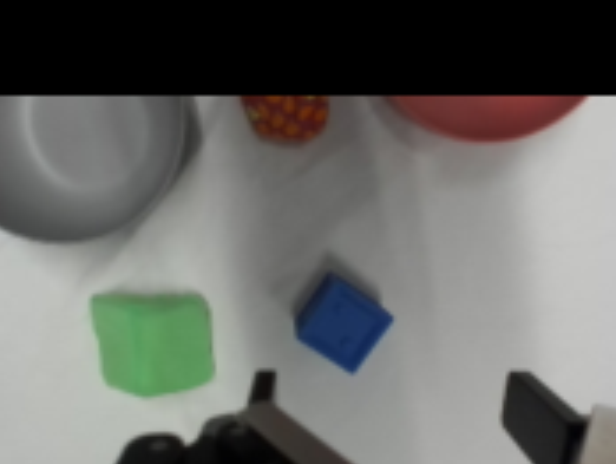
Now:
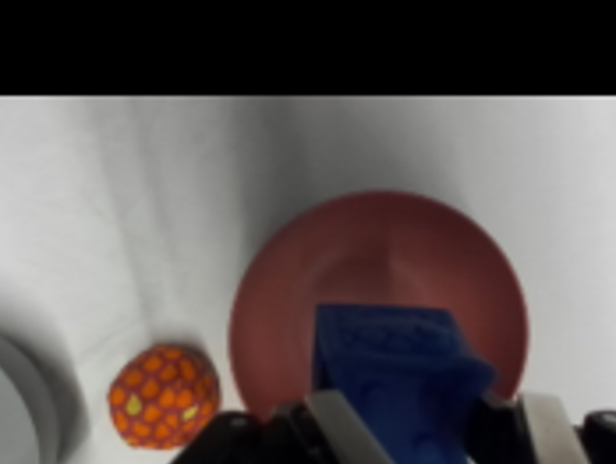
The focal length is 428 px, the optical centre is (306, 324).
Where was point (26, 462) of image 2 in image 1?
[142, 172]
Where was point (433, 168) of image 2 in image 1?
out of view
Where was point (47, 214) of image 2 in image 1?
out of view
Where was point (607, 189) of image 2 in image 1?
out of view
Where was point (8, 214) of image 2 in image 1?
out of view
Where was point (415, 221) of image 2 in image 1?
out of view
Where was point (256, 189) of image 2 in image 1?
out of view
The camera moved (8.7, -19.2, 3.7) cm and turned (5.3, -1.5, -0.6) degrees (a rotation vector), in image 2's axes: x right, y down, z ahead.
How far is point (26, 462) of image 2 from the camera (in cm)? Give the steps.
Same point in image 1: (142, 172)
Lens distortion: small
With the camera's turn undone = (142, 172) rotated by (-5.3, 1.5, 0.6) degrees = (160, 215)
Shift in y = 215 - 462 = -247 px
Pixels from centre = 215 - 324 = -109 px
Depth = (focal length * move down - pixels from centre * move ahead) / shift = (428 * (-19.2) - (-109) * 3.7) / (-247) = (-8217.6 - (-403.3)) / (-247) = -7814.3 / (-247) = 31.6 cm
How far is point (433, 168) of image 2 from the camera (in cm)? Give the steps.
Same point in image 1: out of view, so can't triangulate
Depth by eye: about 29.2 cm
